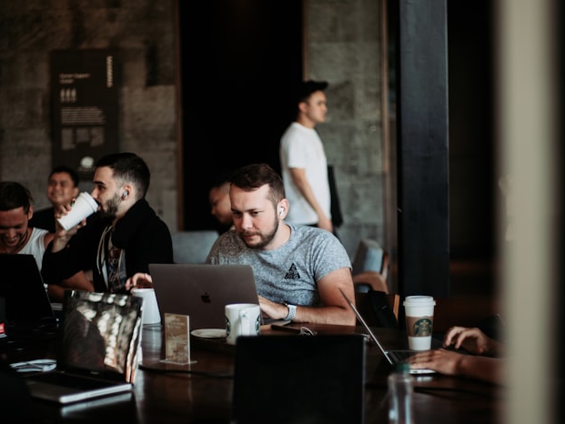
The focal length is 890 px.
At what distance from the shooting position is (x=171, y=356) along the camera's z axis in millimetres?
2625

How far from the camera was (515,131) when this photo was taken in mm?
709

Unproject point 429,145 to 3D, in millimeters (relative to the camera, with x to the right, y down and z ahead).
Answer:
(624, -283, 3784)

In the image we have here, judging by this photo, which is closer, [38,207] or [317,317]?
[317,317]

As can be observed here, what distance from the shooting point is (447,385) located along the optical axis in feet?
7.37

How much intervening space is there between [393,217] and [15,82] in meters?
3.82

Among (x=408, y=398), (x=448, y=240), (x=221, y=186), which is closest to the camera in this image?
(x=408, y=398)

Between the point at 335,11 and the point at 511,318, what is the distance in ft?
25.3

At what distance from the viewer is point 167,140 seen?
328 inches

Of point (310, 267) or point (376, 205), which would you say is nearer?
point (310, 267)

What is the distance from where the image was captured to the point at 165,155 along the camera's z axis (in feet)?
27.3

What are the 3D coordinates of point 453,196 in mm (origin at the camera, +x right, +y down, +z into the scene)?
(2426, -212, 12686)

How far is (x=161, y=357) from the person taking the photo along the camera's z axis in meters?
2.72

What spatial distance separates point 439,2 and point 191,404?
2246 millimetres

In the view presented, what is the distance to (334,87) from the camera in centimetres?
822

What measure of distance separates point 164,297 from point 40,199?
18.6ft

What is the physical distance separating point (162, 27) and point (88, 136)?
123 centimetres

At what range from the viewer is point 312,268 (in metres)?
3.62

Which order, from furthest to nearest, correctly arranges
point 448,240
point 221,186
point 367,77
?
point 367,77 > point 221,186 > point 448,240

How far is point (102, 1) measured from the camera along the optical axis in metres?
8.28

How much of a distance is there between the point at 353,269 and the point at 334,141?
2.04 meters

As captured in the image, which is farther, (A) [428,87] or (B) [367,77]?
(B) [367,77]

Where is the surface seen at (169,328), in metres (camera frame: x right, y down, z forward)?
(-0.34, 0.35, 2.63)
